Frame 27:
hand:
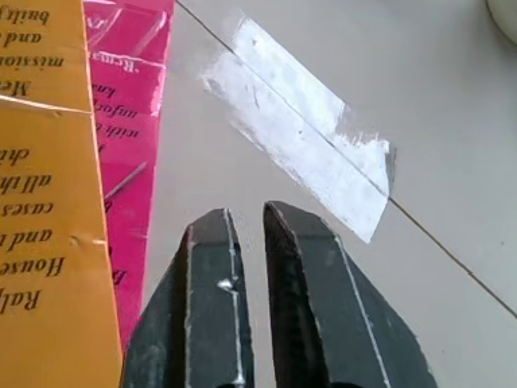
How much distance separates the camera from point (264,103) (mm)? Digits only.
256
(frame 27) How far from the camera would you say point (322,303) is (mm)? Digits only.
69
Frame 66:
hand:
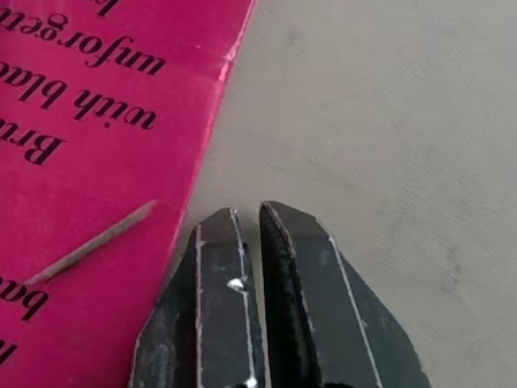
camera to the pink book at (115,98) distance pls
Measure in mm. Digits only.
93
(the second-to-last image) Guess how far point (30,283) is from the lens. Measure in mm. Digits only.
106
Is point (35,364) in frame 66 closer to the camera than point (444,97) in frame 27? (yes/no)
yes
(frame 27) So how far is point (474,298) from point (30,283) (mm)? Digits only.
242
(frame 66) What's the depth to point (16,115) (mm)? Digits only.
89
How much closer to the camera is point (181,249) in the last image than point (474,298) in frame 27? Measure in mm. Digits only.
186
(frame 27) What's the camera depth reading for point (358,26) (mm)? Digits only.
312
